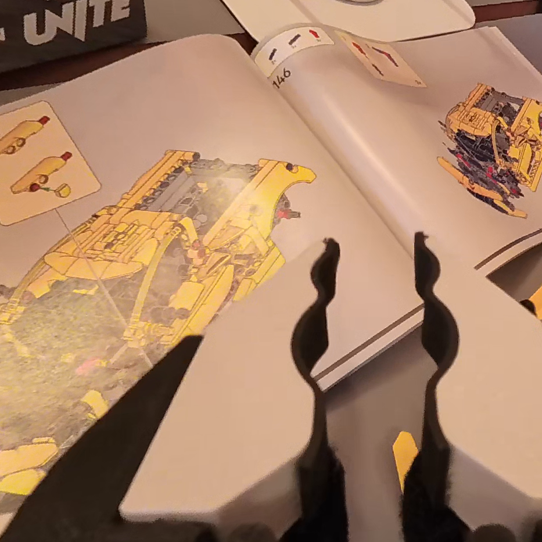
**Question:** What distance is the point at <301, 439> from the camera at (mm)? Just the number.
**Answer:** 73

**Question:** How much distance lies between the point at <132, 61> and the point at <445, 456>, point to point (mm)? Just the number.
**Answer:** 251

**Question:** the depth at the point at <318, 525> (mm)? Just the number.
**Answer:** 184

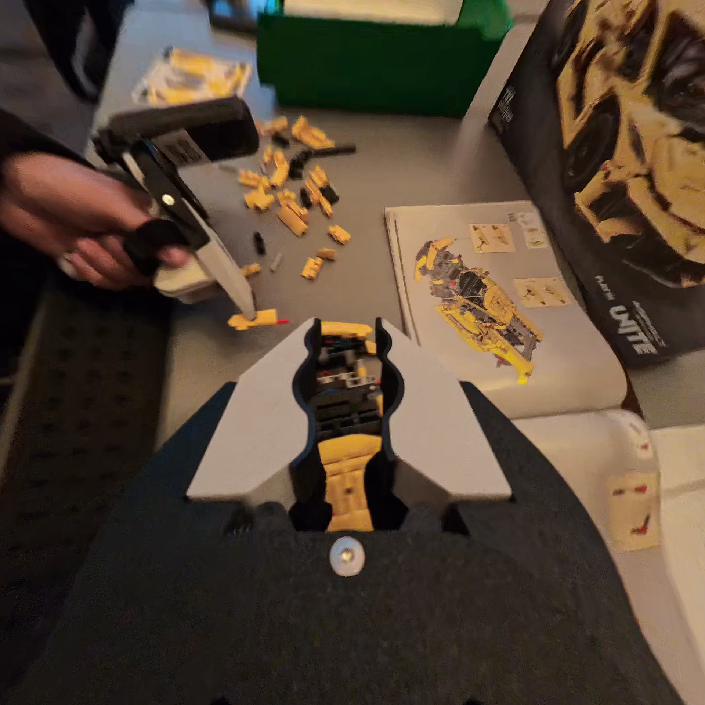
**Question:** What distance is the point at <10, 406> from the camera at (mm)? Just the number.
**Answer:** 260

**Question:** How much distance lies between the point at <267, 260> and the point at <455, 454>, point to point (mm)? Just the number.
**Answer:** 313

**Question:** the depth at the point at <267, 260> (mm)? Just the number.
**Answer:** 331

